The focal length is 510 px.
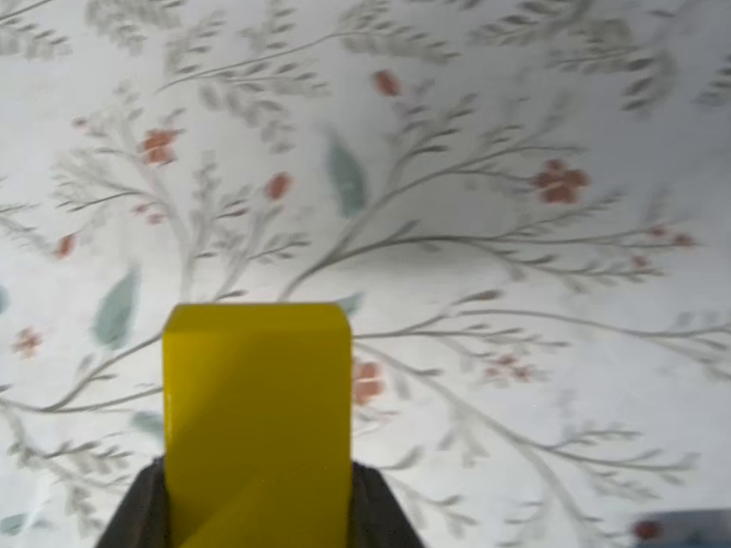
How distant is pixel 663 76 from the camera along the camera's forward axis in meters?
0.178

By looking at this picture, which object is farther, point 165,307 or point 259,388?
point 165,307

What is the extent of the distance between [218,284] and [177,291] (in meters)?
0.016

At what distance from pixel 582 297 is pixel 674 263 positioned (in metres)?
0.029

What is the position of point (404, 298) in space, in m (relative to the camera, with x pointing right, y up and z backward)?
(0.011, -0.007, -0.181)

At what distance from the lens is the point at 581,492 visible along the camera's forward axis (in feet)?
0.615

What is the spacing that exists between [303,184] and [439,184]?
0.047 m

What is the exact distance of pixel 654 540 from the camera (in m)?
0.189

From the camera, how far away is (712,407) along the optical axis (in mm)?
186

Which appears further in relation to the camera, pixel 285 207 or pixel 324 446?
pixel 285 207

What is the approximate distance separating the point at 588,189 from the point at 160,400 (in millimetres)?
161

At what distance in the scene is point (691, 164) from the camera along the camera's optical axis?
0.591 feet

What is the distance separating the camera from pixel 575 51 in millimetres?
177

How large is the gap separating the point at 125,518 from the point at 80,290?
0.417 feet

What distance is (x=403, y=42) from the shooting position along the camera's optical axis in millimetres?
175

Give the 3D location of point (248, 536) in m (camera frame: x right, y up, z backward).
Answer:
(-0.020, -0.039, -0.085)

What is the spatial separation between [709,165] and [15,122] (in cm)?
24.2

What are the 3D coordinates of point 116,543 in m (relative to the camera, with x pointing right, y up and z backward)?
(-0.036, -0.036, -0.073)

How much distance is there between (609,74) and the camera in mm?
178

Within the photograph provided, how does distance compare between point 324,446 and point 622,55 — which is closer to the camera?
point 324,446

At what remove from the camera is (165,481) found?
0.274 feet
